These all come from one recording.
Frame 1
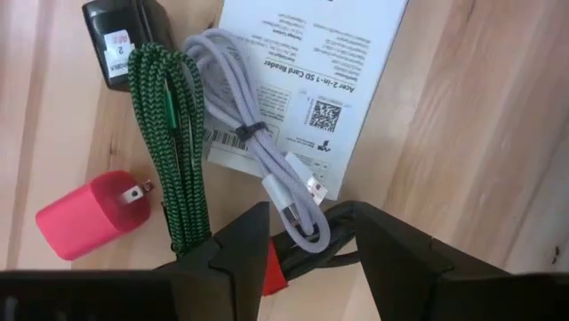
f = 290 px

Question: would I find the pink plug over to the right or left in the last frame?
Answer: left

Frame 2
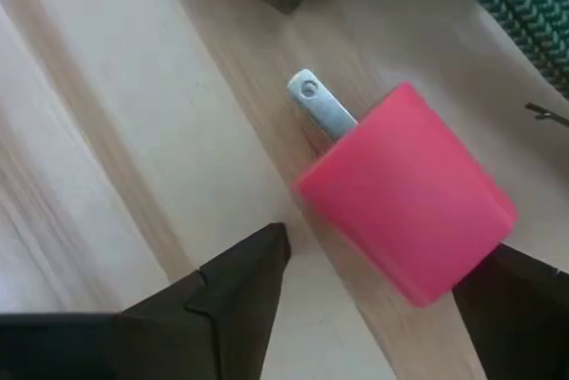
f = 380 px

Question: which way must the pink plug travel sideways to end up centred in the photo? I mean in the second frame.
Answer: left

